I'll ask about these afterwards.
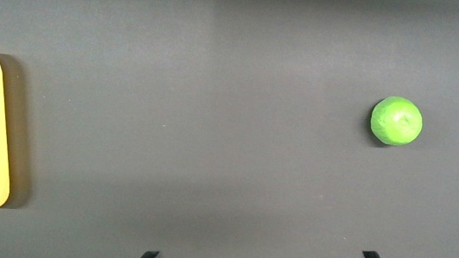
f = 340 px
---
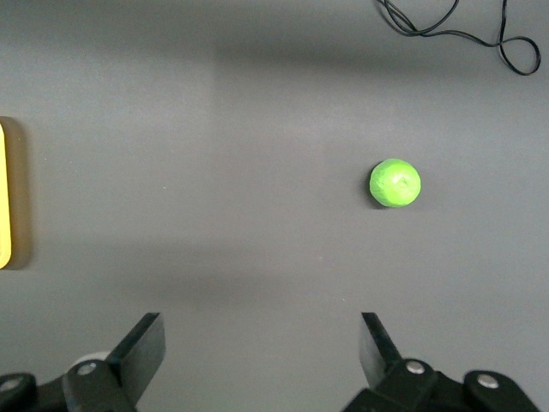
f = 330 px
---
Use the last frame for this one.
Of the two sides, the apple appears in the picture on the right.
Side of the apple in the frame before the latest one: right.
